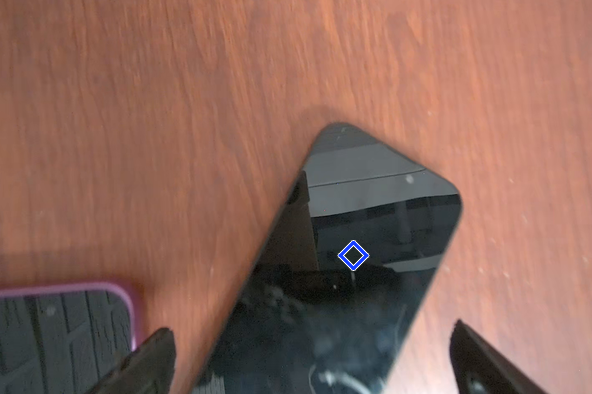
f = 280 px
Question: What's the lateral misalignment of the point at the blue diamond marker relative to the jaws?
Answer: 18 millimeters right

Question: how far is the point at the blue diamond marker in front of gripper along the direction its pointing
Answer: 38 millimeters

